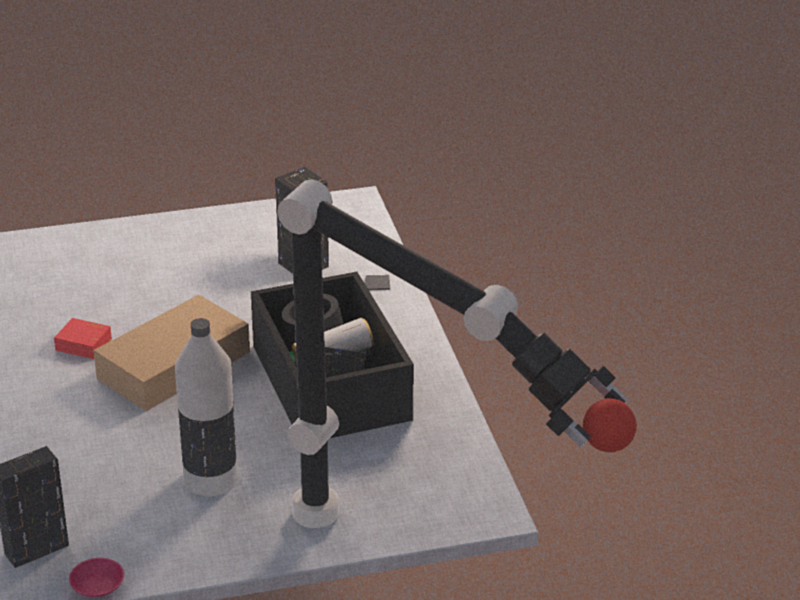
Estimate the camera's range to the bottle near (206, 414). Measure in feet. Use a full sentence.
The picture puts the bottle near (206, 414) at a depth of 9.4 feet.
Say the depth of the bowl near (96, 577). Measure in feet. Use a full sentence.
The camera sees the bowl near (96, 577) at a depth of 9.2 feet.
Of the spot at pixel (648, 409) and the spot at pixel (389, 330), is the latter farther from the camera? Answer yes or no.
No
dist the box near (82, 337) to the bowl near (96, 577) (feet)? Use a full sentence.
The estimated distance from the bowl near (96, 577) to the box near (82, 337) is 2.0 feet.
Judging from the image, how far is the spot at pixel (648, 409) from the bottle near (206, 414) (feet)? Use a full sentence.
A string stretched from the spot at pixel (648, 409) to the bottle near (206, 414) would measure 6.0 feet.
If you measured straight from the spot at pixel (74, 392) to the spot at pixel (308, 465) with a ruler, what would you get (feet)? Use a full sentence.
The spot at pixel (74, 392) and the spot at pixel (308, 465) are 1.8 feet apart.
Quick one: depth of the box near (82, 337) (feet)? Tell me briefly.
The box near (82, 337) is at a depth of 10.8 feet.
